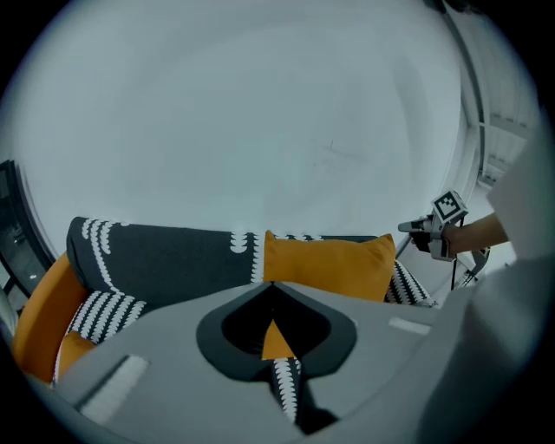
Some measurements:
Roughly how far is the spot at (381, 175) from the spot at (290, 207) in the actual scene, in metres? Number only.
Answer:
0.380
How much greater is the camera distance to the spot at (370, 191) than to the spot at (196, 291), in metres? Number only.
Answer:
0.074
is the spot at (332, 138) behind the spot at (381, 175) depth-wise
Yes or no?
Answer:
No.
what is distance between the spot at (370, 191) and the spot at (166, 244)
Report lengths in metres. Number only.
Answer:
0.698
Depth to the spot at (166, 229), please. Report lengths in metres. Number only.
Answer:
0.318
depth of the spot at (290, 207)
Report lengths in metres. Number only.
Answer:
0.395
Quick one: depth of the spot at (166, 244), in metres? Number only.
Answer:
0.303
